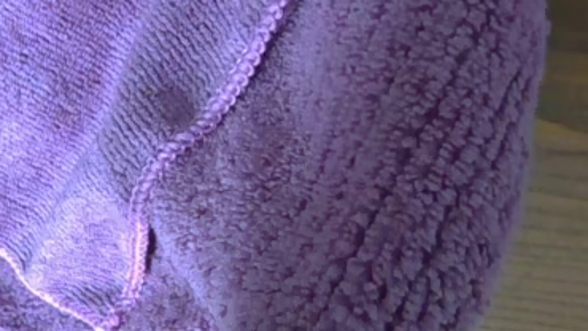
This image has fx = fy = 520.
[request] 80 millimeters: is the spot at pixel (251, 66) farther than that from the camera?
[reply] yes
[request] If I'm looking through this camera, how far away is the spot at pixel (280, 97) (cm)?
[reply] The camera is 11.0 centimeters from the spot at pixel (280, 97).
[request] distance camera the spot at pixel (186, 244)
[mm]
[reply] Around 108 millimeters.
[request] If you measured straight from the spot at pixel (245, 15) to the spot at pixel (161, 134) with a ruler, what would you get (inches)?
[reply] My estimate is 1.4 inches.
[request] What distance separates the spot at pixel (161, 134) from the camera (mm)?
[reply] The depth is 126 millimeters.
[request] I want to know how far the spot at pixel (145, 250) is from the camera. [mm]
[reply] Maybe 135 millimeters.
